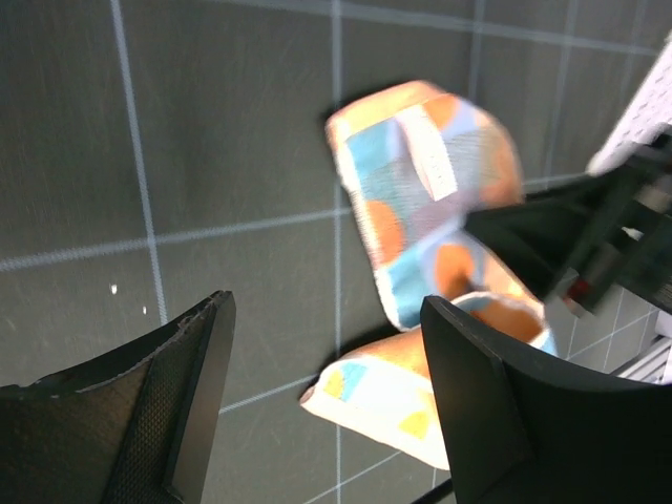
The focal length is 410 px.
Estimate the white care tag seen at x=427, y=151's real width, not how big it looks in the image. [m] 0.021 m
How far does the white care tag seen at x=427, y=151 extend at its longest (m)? 0.059 m
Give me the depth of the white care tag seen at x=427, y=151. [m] 0.242 m
